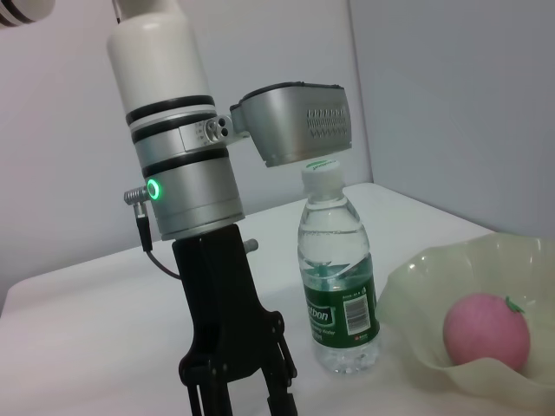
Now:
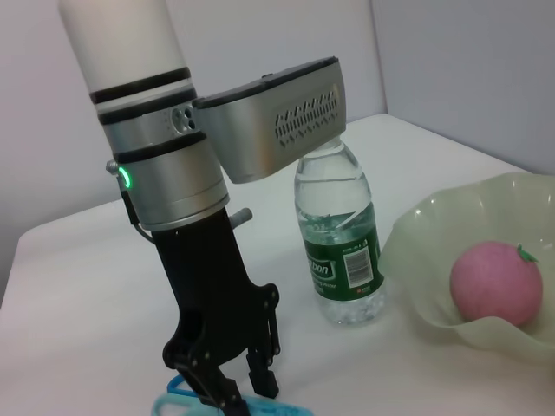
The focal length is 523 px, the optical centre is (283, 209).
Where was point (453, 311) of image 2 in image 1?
[447, 361]
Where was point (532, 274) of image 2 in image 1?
[519, 323]
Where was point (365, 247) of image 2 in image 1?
[364, 295]
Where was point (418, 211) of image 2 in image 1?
[411, 266]
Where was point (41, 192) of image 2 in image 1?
[34, 245]
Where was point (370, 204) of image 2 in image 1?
[368, 254]
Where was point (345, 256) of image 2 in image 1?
[345, 303]
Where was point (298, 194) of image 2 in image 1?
[302, 242]
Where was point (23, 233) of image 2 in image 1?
[13, 285]
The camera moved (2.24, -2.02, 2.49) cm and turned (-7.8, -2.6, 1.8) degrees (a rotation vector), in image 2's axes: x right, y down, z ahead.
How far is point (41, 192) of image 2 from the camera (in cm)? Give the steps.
Same point in image 1: (34, 245)
Lens distortion: small
Without the rotation = (34, 245) rotated by (7.8, 2.6, -1.8) degrees = (63, 181)
Disparity in x = 63 - 41 = 22 px
Pixels from centre = 63 - 283 = -220 px
Depth = (focal length * move right - pixels from centre * move ahead) / disparity = (523 * 2.24 - (-220) * 2.49) / 22 = (1171.52 - (-547.8)) / 22 = 1719.32 / 22 = 78.2 cm
